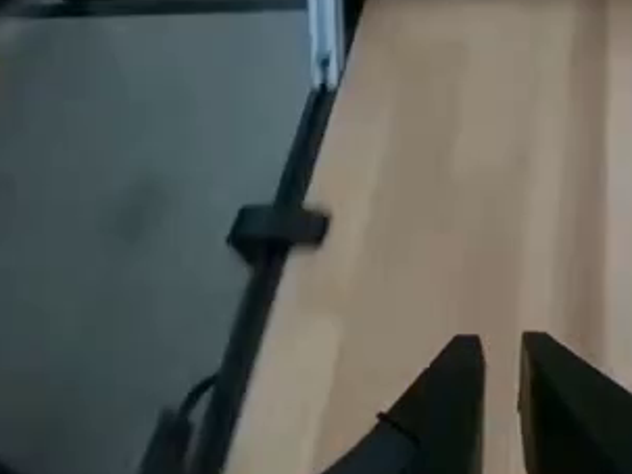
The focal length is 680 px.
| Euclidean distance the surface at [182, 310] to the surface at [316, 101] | 17.5 cm |
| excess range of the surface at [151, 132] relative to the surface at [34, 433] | 12.0 cm |
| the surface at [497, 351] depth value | 33.8 cm |
